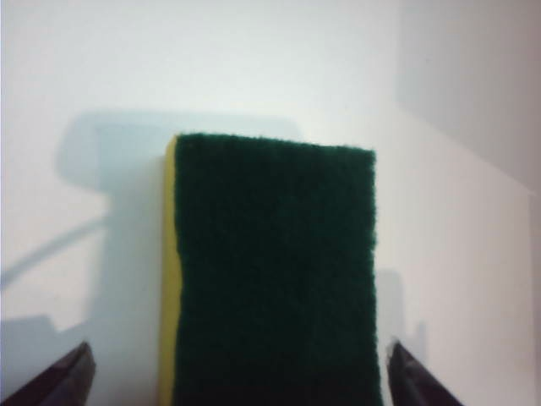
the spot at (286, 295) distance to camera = 11.6 centimetres.
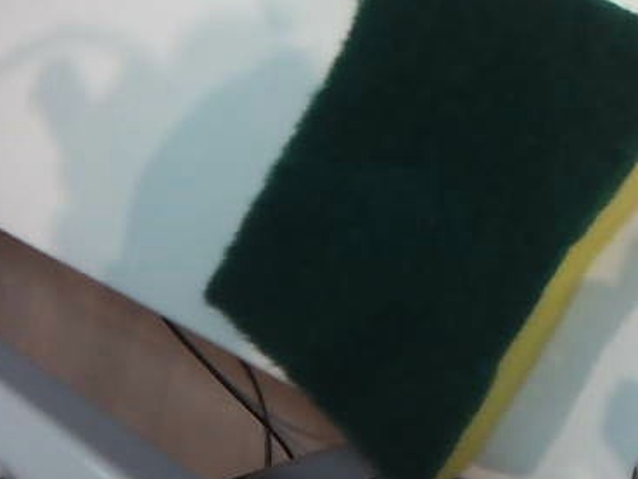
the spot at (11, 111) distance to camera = 28.5 centimetres.
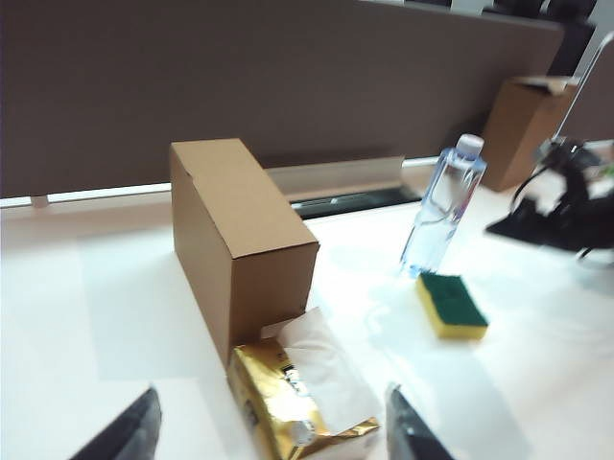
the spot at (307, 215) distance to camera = 79.4 centimetres.
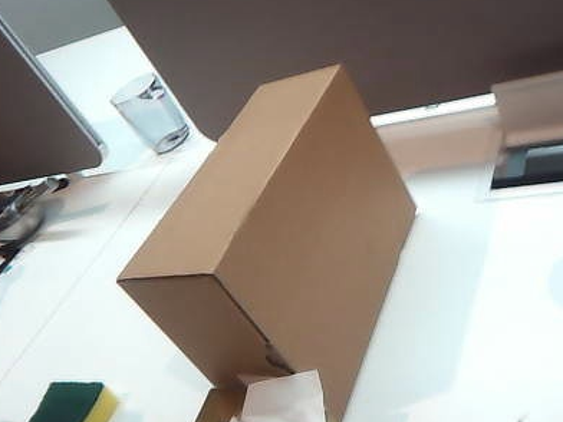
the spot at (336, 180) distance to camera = 51.3 centimetres.
